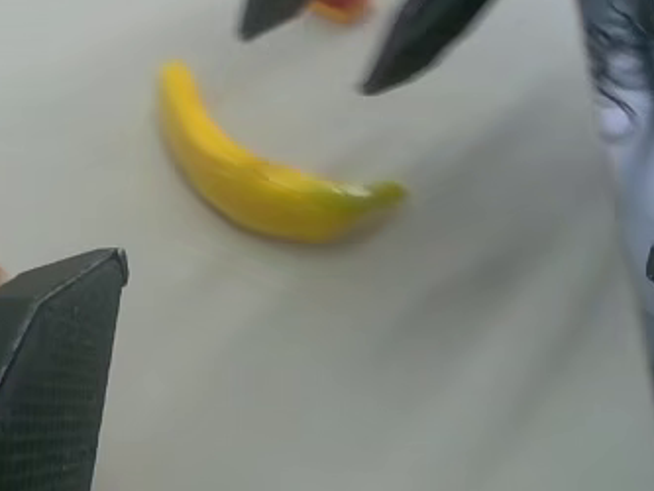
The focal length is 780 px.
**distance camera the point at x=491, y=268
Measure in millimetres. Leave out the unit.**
330

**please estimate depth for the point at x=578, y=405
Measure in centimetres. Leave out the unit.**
28.8

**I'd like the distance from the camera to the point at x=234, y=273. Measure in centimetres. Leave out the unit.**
32.4

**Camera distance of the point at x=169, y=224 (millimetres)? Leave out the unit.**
342

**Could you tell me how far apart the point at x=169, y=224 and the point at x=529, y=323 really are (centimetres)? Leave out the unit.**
15.8

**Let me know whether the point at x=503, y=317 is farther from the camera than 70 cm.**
no

